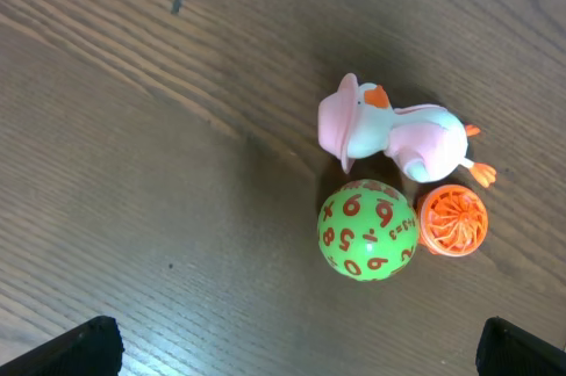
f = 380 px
**Question:** How wide is the green ball, so I know how far to open the claw (centimeters)?
**Answer:** That'd be about 6.1 cm.

**Question:** What distance separates the duck from the camera (centimeters)?
**Answer:** Roughly 24.9 cm.

